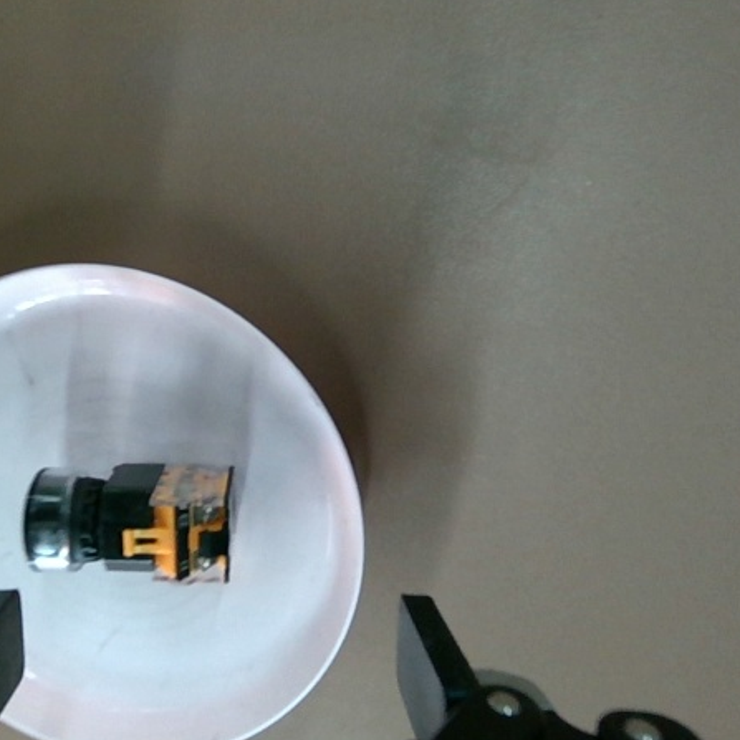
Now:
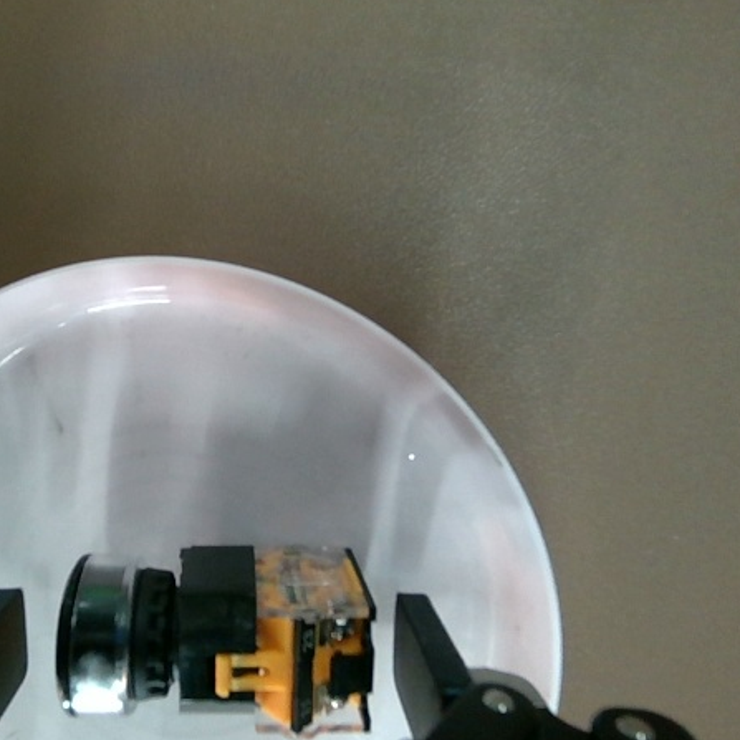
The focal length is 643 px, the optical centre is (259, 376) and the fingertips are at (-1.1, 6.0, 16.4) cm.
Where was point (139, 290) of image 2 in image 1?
[83, 285]
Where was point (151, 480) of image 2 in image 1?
[96, 418]
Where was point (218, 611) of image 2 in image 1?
[127, 503]
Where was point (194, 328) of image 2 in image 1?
[121, 312]
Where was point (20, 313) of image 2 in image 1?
out of view
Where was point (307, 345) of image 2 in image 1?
[198, 324]
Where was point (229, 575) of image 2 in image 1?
[141, 481]
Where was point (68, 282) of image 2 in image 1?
[32, 280]
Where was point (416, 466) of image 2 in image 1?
[275, 408]
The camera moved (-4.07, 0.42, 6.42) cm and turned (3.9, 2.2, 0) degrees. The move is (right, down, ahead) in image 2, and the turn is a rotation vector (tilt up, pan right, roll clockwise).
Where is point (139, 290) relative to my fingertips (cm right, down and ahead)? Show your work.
Match in image 1: (83, 285)
Lens distortion: small
With the camera's turn undone = (83, 285) rotated by (-3.9, -2.2, 0) degrees = (58, 329)
Disparity in x = 58 - 139 = -81 px
Pixels from centre = 58 - 259 = -201 px
Depth = (focal length × move right - pixels from centre × move ahead) / disparity = (643 × (-4.07) - (-201) × 6.42) / (-81) = (-2617.01 - (-1290.42)) / (-81) = -1326.59 / (-81) = 16.4 cm
Right of the camera = (x - centre x) × depth / focal length = (139 - 259) × 16.4 / 643 = -3.1 cm
Down from the camera = (y - centre y) × depth / focal length = (290 - 376) × 16.4 / 643 = -2.2 cm
From the fingertips = (right, down, depth) - fingertips = (-3.1, -2.2, 16.4) - (-1.1, 6.0, 16.4) = (-2.0, -8.2, 0.0) cm
Would closing now pinch that exact spot? no
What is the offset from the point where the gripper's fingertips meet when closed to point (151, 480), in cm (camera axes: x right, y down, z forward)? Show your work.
Match in image 1: (96, 418)
Lens distortion: small
With the camera's turn undone = (96, 418) rotated by (-3.9, -2.2, 0) degrees = (68, 463)
Disparity in x = 68 - 151 = -83 px
Pixels from centre = 68 - 259 = -191 px
Depth = (focal length × move right - pixels from centre × move ahead) / disparity = (643 × (-4.07) - (-191) × 6.42) / (-83) = (-2617.01 - (-1226.22)) / (-83) = -1390.79 / (-83) = 16.8 cm
Right of the camera = (x - centre x) × depth / focal length = (151 - 259) × 16.8 / 643 = -2.8 cm
Down from the camera = (y - centre y) × depth / focal length = (480 - 376) × 16.8 / 643 = 2.7 cm
From the fingertips = (right, down, depth) - fingertips = (-2.8, 2.7, 16.8) - (-1.1, 6.0, 16.4) = (-1.7, -3.3, 0.4) cm
Would closing now pinch that exact spot? no
